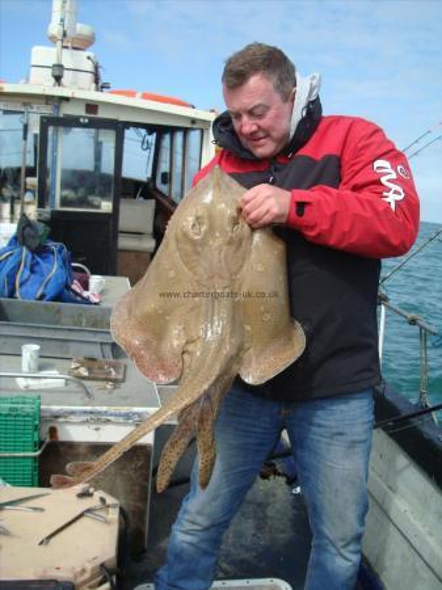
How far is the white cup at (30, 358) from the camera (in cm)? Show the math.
Endpoints: (30, 343), (30, 373)
Actual size ≈ 17.6 cm
Apparent size = 373 - 343 = 30 px
Focal length ≈ 590 px
Depth = focal length * actual size / apparent size = 590 * 17.6 / 30 = 346.1 cm
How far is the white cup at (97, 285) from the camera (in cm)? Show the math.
Endpoints: (96, 275), (96, 294)
Actual size ≈ 17.0 cm
Apparent size = 294 - 275 = 19 px
Depth = focal length * actual size / apparent size = 590 * 17.0 / 19 = 527.9 cm
